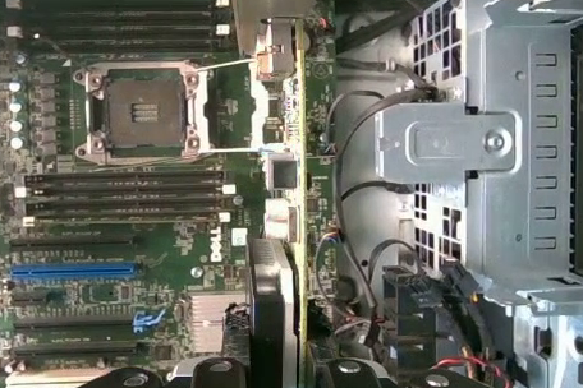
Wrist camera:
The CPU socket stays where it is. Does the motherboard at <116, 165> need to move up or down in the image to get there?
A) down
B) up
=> B
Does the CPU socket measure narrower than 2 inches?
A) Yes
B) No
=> B
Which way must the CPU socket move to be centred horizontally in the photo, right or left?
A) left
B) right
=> B
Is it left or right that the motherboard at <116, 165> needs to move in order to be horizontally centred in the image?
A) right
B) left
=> A
